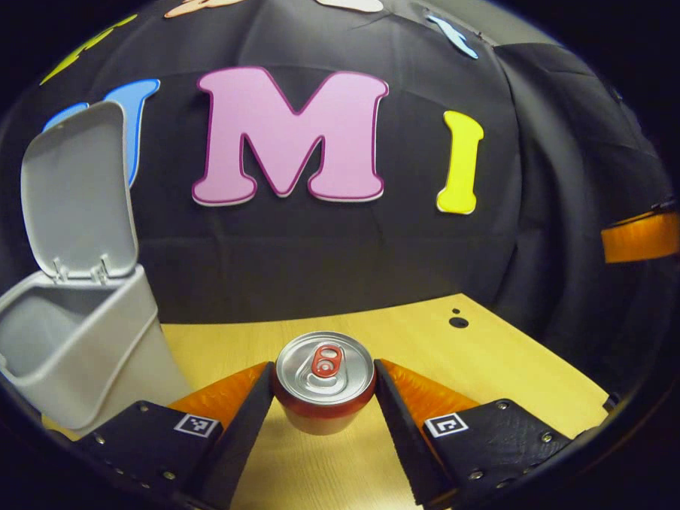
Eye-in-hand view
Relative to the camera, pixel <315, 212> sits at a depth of 44.2 cm.
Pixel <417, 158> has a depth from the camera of 45.3 cm.
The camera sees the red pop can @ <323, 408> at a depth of 10.5 cm.
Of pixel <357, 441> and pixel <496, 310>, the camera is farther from pixel <496, 310>.
